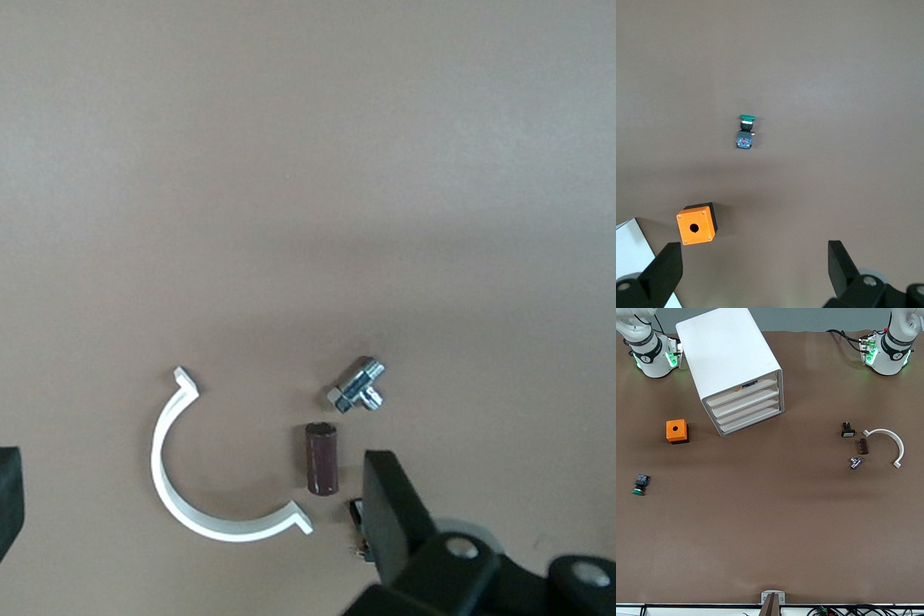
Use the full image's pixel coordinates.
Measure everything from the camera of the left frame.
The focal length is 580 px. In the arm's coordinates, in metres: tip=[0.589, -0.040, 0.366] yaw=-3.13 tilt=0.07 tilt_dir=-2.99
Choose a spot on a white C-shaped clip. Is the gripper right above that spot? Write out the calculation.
White C-shaped clip: at (183, 509)
Spot straight below the gripper: (189, 300)
Offset right in the picture ≈ -0.012 m
Offset up in the picture ≈ -0.197 m
Picture right, in the arm's axes = (cos(yaw), sin(yaw)) = (cos(-3.13), sin(-3.13)) = (-1.000, -0.012)
Picture up, in the arm's axes = (-sin(yaw), cos(yaw)) = (0.012, -1.000)
Move = offset right * picture right + offset up * picture up = -0.012 * (-1.000, -0.012) + (-0.197) * (0.012, -1.000) = (0.010, 0.197) m
Target = tip + move = (0.589, -0.040) + (0.010, 0.197) = (0.599, 0.157) m
Length of the move = sqrt(0.010^2 + 0.197^2) = 0.197 m
Lined up (within 0.02 m)? 0.197 >= 0.02, so no
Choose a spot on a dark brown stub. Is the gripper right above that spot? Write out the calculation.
Dark brown stub: at (322, 456)
Spot straight below the gripper: (189, 300)
Offset right in the picture ≈ 0.118 m
Offset up in the picture ≈ -0.148 m
Picture right, in the arm's axes = (cos(yaw), sin(yaw)) = (cos(-3.13), sin(-3.13)) = (-1.000, -0.012)
Picture up, in the arm's axes = (-sin(yaw), cos(yaw)) = (0.012, -1.000)
Move = offset right * picture right + offset up * picture up = 0.118 * (-1.000, -0.012) + (-0.148) * (0.012, -1.000) = (-0.120, 0.147) m
Target = tip + move = (0.589, -0.040) + (-0.120, 0.147) = (0.469, 0.107) m
Length of the move = sqrt((-0.120)^2 + 0.147^2) = 0.190 m
Lined up (within 0.02 m)? 0.190 >= 0.02, so no
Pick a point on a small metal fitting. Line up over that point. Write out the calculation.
Small metal fitting: at (359, 386)
Spot straight below the gripper: (189, 300)
Offset right in the picture ≈ 0.155 m
Offset up in the picture ≈ -0.084 m
Picture right, in the arm's axes = (cos(yaw), sin(yaw)) = (cos(-3.13), sin(-3.13)) = (-1.000, -0.012)
Picture up, in the arm's axes = (-sin(yaw), cos(yaw)) = (0.012, -1.000)
Move = offset right * picture right + offset up * picture up = 0.155 * (-1.000, -0.012) + (-0.084) * (0.012, -1.000) = (-0.156, 0.082) m
Target = tip + move = (0.589, -0.040) + (-0.156, 0.082) = (0.433, 0.042) m
Length of the move = sqrt((-0.156)^2 + 0.082^2) = 0.176 m
Lined up already (within 0.02 m)? 0.176 >= 0.02, so no
